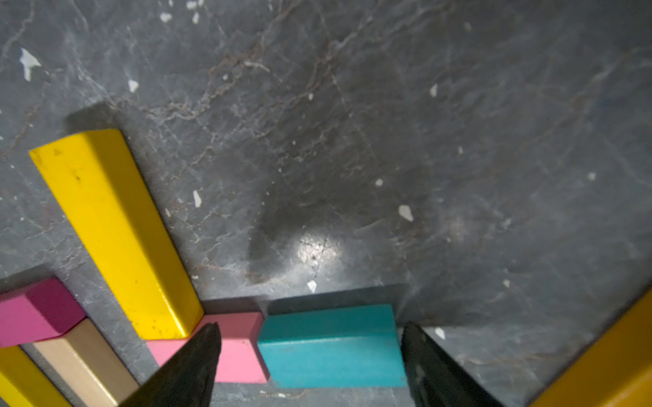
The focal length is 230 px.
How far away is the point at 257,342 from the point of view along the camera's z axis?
0.335 feet

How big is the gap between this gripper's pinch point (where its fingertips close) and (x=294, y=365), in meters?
0.020

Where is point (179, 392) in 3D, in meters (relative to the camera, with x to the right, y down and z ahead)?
(-0.040, 0.052, 0.068)

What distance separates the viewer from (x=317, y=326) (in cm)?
9.8

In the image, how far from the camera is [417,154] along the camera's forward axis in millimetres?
77

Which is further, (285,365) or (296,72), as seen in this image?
(285,365)

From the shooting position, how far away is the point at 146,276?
9.9cm

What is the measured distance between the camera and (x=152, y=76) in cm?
8.3

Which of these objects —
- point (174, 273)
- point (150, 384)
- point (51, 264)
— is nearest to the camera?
point (150, 384)

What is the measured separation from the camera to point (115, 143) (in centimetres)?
8.9

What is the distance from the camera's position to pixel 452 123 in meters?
0.072

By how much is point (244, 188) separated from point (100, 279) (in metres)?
0.107

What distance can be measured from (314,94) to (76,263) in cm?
15.5

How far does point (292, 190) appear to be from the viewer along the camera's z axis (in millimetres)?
89

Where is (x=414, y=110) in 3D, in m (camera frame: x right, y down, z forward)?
(0.031, -0.028, 0.072)

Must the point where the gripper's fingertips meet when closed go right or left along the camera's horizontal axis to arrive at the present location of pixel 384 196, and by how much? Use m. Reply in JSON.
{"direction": "right", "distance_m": 0.024}

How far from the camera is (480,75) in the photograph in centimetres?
6.6

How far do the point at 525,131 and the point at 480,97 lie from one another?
0.67 inches

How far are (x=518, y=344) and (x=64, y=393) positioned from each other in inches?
12.37

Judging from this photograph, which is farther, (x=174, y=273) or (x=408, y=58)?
(x=174, y=273)

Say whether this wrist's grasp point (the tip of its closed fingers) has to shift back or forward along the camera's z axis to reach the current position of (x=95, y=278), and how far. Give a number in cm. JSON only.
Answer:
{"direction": "forward", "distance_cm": 3.2}

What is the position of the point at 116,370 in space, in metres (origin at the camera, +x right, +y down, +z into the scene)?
(-0.130, 0.102, 0.149)

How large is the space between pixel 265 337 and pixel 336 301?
35 millimetres

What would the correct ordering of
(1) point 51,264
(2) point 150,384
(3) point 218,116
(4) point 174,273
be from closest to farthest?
(2) point 150,384 → (3) point 218,116 → (4) point 174,273 → (1) point 51,264

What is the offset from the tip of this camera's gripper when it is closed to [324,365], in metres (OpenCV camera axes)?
(0.003, 0.014, 0.003)

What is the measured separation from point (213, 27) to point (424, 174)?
83 mm

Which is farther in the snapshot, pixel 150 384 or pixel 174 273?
pixel 174 273
